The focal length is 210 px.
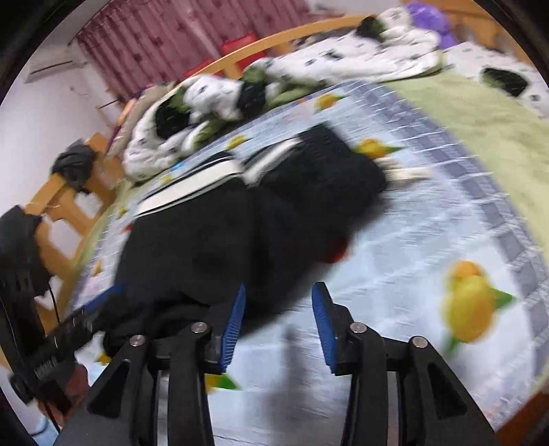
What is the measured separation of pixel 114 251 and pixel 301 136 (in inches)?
22.07

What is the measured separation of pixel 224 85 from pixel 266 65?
15.4 cm

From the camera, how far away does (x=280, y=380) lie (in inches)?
5.35

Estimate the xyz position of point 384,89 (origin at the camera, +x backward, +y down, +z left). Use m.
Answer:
(-0.325, -0.303, -0.221)

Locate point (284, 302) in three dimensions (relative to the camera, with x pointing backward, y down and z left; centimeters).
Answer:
(-18.1, 6.1, -0.5)

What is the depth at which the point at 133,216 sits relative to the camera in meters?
0.53

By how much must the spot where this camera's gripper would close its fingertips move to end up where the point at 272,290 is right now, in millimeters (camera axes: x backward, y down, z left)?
(-49, 13, 6)

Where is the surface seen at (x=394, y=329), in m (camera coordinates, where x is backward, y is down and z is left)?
(-0.125, 0.069, -0.084)

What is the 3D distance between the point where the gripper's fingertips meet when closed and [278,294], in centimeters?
5.1

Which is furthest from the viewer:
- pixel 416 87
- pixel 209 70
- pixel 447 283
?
pixel 209 70

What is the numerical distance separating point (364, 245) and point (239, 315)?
0.436ft

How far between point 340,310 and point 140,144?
2.699 feet

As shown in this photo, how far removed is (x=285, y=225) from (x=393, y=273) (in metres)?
0.11

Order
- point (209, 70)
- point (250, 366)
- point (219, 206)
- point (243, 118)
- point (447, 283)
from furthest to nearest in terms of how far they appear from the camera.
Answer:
point (209, 70) > point (243, 118) > point (219, 206) > point (250, 366) > point (447, 283)

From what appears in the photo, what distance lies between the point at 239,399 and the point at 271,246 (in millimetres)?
145

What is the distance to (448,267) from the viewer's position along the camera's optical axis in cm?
12.6

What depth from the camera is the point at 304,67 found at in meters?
0.49

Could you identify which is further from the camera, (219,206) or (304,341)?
(219,206)

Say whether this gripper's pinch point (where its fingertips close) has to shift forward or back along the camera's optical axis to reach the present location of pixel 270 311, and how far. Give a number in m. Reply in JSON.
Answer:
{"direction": "forward", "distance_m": 0.049}

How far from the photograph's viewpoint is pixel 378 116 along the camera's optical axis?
309 millimetres

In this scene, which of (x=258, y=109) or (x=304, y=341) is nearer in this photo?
(x=304, y=341)

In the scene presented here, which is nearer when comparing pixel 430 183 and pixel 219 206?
pixel 430 183

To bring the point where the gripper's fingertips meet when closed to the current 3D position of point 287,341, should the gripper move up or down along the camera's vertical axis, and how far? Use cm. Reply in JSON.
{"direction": "down", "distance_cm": 5.2}

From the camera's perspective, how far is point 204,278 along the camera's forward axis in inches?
7.50

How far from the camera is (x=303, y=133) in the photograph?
0.25 metres

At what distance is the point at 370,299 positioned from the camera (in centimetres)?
15.0

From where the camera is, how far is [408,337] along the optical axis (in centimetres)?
11.5
